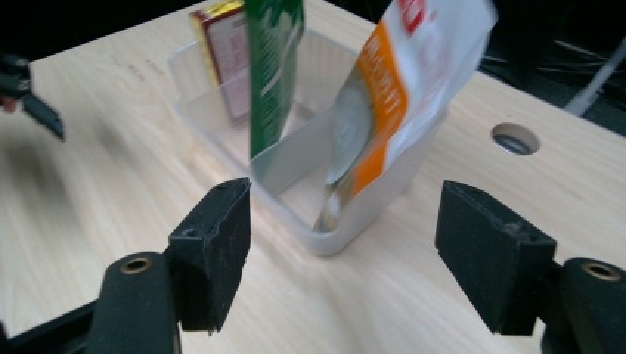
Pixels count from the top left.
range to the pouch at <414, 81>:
17.6 cm
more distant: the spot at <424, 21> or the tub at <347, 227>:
the tub at <347, 227>
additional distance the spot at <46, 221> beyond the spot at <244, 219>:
20.7 cm
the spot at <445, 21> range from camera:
15.9 cm
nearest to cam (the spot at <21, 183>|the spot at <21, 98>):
the spot at <21, 98>
